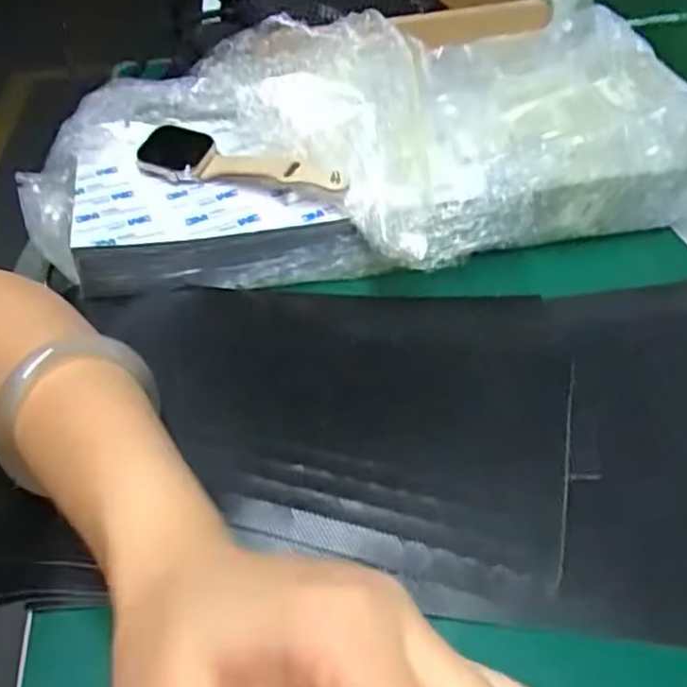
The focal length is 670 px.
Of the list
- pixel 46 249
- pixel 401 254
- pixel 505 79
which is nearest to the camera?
pixel 401 254

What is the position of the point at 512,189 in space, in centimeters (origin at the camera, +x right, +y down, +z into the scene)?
(8.7, -8.0, 35.4)

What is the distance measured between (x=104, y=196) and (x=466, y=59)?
24.0cm

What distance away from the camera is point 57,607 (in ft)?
0.796

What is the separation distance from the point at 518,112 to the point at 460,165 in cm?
5.6

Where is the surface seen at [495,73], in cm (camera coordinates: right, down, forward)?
(9.4, -16.7, 42.3)

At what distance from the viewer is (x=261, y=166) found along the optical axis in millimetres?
366

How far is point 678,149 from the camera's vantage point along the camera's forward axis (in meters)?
0.361

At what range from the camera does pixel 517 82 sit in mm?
416

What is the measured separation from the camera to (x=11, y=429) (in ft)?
0.776

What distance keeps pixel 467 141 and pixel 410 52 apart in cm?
5.8

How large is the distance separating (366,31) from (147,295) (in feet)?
0.678

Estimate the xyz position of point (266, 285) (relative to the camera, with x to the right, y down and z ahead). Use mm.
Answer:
(-43, -32, 372)

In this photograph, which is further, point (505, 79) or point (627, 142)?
point (505, 79)

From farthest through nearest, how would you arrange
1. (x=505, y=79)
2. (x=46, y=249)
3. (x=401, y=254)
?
(x=505, y=79) > (x=46, y=249) > (x=401, y=254)

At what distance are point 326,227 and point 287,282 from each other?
0.038 metres

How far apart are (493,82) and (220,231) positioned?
199 mm

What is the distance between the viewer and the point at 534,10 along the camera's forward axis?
0.441 meters

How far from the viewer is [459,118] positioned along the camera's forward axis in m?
0.402

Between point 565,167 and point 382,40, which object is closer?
point 565,167

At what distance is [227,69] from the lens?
0.396 metres

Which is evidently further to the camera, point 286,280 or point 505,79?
point 505,79

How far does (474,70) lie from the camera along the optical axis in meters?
0.427
